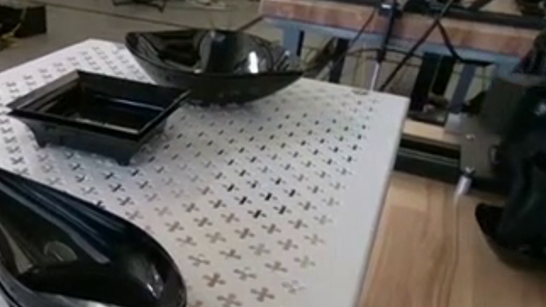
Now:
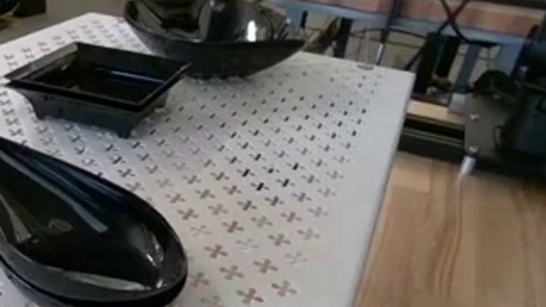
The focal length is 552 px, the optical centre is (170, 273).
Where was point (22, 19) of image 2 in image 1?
[23, 39]
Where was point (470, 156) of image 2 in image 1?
[466, 176]
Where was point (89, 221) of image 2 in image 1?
[89, 251]
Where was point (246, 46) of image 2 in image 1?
[246, 77]
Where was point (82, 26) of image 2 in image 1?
[82, 52]
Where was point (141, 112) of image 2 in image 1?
[141, 140]
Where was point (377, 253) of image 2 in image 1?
[375, 273]
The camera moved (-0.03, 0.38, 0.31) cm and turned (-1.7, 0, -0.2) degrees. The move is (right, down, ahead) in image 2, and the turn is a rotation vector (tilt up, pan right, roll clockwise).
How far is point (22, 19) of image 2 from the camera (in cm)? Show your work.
Match in image 1: (23, 39)
Lens distortion: small
Corrected for the turn = (23, 39) rotated by (1.7, 0, 0.2) degrees = (22, 19)
Shift in x = 22 - 22 = 0 px, too small to triangulate
Depth ≈ 366.2 cm
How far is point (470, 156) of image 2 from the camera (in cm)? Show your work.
Match in image 1: (466, 176)
Lens distortion: small
Corrected for the turn = (466, 176) rotated by (1.7, 0, 0.2) degrees = (468, 160)
Shift in y = 160 - 156 = 4 px, too small to triangulate
Depth ≈ 59.2 cm
